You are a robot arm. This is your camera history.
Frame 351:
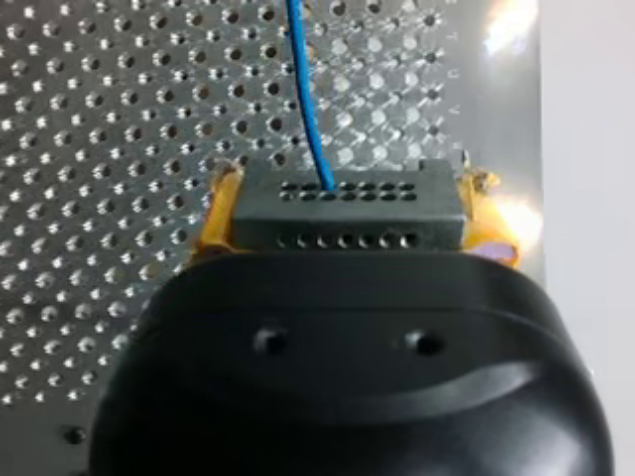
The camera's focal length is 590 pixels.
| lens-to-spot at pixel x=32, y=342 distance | 354 millimeters. |
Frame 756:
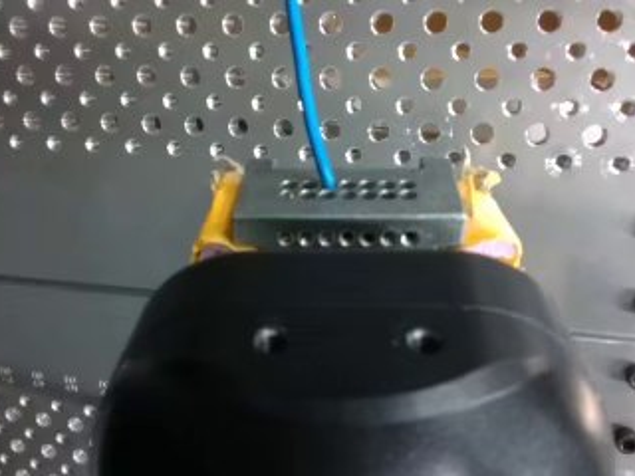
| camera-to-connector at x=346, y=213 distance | 106 millimeters. |
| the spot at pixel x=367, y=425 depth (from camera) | 61 millimeters. |
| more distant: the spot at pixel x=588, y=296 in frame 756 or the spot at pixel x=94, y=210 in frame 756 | The spot at pixel x=94, y=210 in frame 756. |
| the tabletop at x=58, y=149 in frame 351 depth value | 344 millimeters. |
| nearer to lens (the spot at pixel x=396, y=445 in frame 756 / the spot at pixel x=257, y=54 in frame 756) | The spot at pixel x=396, y=445 in frame 756. |
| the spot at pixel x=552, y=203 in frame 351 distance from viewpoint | 353 millimeters. |
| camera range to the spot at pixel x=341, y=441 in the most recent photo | 60 millimeters. |
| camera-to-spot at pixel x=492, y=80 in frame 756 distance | 224 millimeters. |
